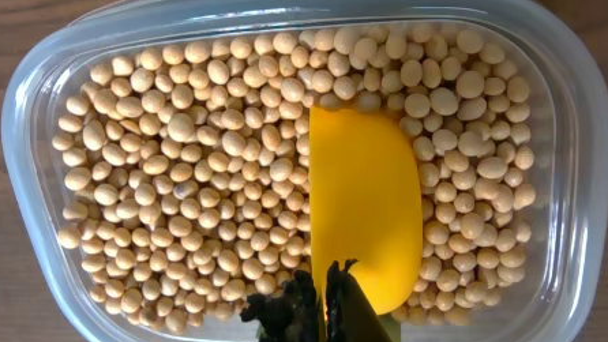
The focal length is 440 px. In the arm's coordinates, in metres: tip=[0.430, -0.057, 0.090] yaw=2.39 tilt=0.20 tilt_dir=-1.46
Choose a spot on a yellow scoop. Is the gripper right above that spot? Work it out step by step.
Yellow scoop: at (366, 209)
Where the gripper would land: (322, 261)
Offset right in the picture ~ 0.011 m
Offset up in the picture ~ 0.013 m
Picture right, in the arm's axes = (cos(yaw), sin(yaw)) = (cos(2.39), sin(2.39)) = (-0.731, 0.683)
Picture up, in the arm's axes = (-sin(yaw), cos(yaw)) = (-0.683, -0.731)
Move = offset right * picture right + offset up * picture up = 0.011 * (-0.731, 0.683) + 0.013 * (-0.683, -0.731) = (-0.017, -0.002) m
Goal = tip + move = (0.430, -0.057) + (-0.017, -0.002) = (0.413, -0.059) m
Length of the move = sqrt((-0.017)**2 + (-0.002)**2) = 0.017 m
Lined up (within 0.02 m)? 0.017 < 0.02, so yes
